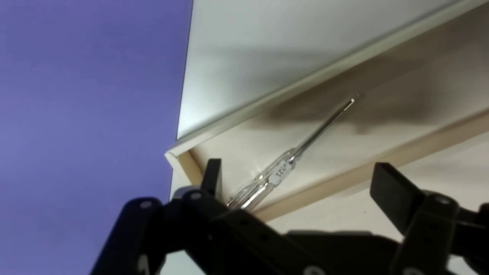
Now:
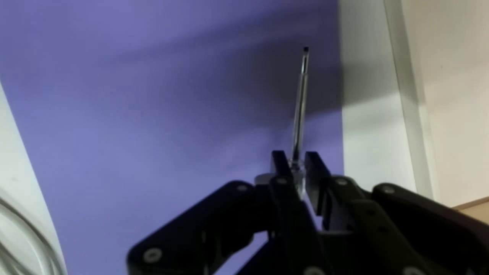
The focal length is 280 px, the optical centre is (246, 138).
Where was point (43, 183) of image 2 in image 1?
out of view
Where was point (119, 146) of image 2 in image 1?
out of view
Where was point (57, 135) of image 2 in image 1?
out of view
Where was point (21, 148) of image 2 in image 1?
out of view
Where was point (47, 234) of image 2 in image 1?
out of view
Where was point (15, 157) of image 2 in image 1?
out of view
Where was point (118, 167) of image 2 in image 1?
out of view
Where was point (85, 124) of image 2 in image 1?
out of view
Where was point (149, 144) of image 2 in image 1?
out of view
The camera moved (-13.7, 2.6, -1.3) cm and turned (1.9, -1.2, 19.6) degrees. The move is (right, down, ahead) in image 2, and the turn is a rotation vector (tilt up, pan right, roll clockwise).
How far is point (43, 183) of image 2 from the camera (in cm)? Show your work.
In image 1: out of view, so can't triangulate
Depth ≈ 23.4 cm
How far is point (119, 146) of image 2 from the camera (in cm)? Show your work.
In image 1: out of view, so can't triangulate
Depth ≈ 23.0 cm
